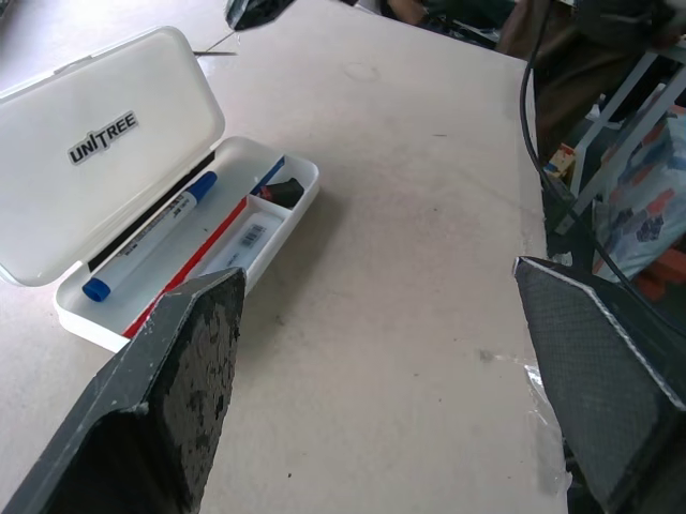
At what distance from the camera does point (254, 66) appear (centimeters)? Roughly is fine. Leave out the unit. 44
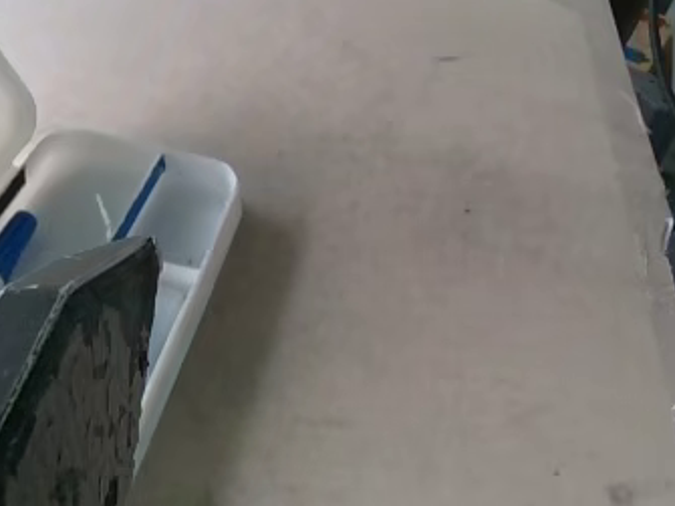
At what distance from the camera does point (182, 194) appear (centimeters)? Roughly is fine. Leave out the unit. 32
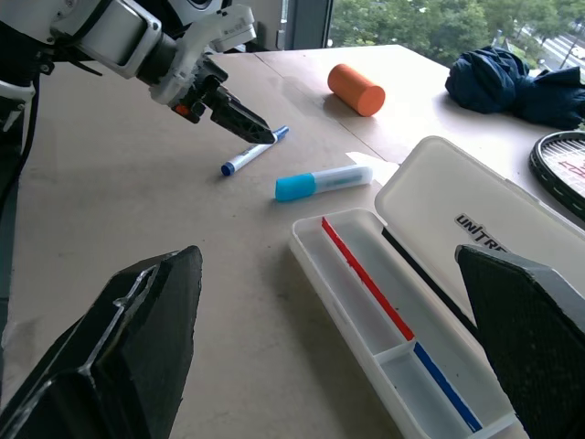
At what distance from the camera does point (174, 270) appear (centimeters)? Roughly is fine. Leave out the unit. 8
